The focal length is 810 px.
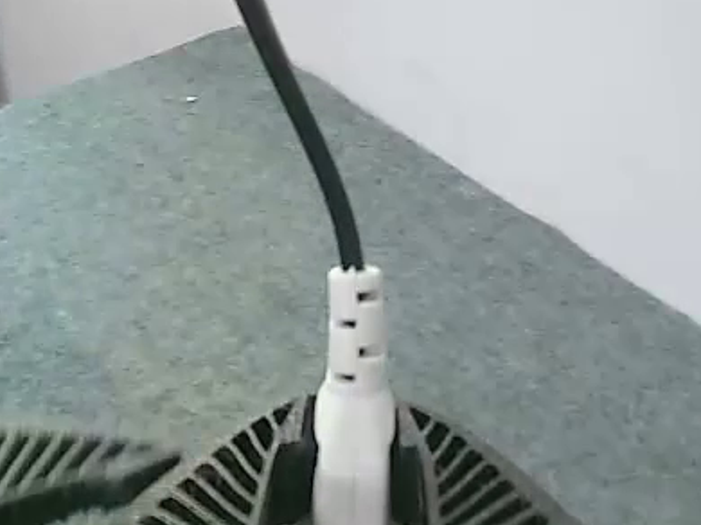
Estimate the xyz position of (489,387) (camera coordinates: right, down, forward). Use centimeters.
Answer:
(8.2, 7.4, 47.2)

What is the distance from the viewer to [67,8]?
1020mm

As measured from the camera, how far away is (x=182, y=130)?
64.0 cm

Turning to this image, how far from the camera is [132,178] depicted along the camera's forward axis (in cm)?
59.5

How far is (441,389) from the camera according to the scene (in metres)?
0.470

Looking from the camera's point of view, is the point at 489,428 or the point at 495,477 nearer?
the point at 495,477

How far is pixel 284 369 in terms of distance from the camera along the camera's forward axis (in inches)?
18.75

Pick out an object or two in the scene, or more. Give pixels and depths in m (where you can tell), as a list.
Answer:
- white two-prong plug (351, 347): 0.112 m
- black cable (270, 62)

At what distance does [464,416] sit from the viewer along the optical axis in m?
0.457

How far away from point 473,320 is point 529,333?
1.41 inches

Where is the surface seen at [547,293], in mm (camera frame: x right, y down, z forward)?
(130, 21, 528)

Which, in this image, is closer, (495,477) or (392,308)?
(495,477)

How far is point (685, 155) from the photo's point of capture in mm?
470

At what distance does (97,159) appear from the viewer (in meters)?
0.610

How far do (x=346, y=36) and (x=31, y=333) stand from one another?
1.089 ft

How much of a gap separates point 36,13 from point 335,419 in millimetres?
1126

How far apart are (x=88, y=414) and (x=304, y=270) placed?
0.523 ft

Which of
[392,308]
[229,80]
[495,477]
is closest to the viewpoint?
[495,477]
